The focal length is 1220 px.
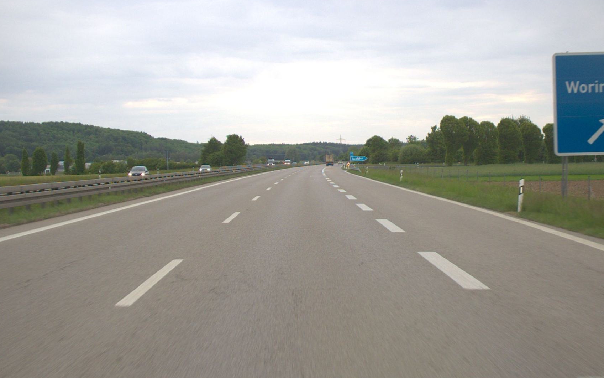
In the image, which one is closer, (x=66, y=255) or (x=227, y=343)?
(x=227, y=343)

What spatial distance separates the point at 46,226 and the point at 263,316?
17354 mm

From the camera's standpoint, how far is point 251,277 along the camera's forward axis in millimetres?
16230

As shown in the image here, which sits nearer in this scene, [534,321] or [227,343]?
[227,343]

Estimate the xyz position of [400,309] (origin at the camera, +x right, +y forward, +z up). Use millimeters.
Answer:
(1019, 12686, -1244)

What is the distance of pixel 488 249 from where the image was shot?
2114cm

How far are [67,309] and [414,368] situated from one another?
15.7 ft

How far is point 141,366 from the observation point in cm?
923

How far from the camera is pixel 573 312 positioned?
1251 cm

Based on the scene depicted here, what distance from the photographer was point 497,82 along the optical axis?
122 feet

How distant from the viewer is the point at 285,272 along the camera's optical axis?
1697cm

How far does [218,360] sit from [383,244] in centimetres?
1347

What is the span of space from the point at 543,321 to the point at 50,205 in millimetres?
27621

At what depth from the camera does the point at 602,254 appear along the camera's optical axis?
20138mm

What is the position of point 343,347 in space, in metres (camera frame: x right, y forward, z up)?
(0.34, 10.10, -1.30)

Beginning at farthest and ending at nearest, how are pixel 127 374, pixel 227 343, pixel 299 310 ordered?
pixel 299 310
pixel 227 343
pixel 127 374

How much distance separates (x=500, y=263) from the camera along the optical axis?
60.6ft

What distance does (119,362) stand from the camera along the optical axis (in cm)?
932

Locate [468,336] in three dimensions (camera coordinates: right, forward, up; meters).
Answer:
(1.48, 10.81, -1.29)

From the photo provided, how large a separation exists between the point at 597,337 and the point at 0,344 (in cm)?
512

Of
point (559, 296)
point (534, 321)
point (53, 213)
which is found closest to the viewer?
point (534, 321)

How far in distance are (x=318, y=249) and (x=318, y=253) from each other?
90 centimetres

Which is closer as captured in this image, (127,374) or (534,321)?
(127,374)
